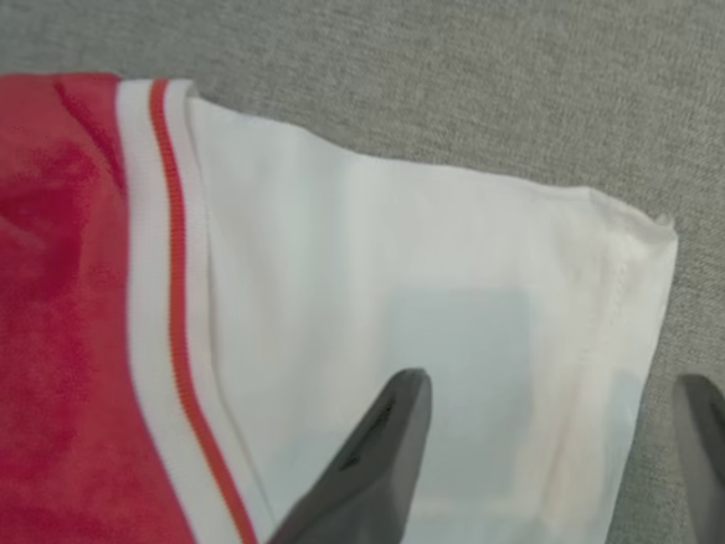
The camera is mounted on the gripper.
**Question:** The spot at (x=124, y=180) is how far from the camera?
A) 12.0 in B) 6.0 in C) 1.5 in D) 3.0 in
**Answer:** B

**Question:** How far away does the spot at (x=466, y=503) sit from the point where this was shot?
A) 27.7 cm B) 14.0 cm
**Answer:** B

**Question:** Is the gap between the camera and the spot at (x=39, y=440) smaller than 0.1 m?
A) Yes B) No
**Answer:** B

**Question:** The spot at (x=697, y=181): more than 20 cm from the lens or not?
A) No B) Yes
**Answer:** A

